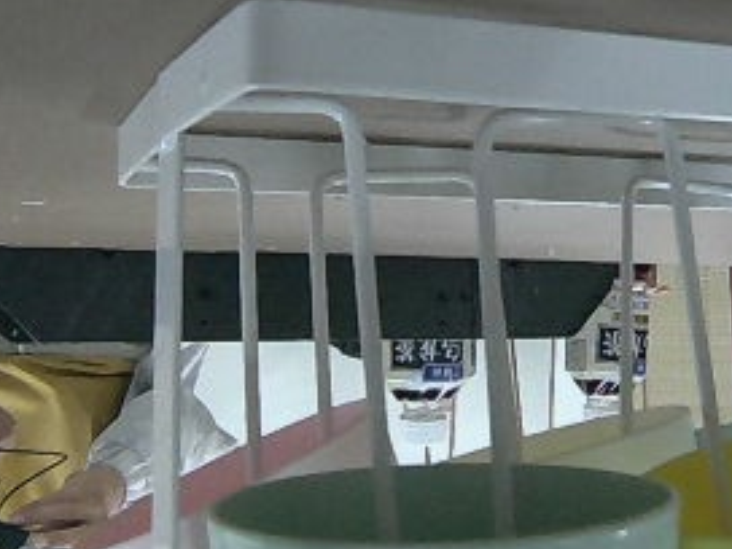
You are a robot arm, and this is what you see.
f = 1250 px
camera to pixel <531, 17> distance pls
Report lengths in meters. Return JSON.
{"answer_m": 0.198}
What distance separates pixel <335, 335> from the camera (meters)? Return JSON.
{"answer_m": 0.696}
depth of pixel <33, 44>
Report lengths in meters. Return JSON.
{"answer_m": 0.220}
camera to pixel <28, 30> distance pls
Report lengths in meters. Return JSON.
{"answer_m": 0.209}
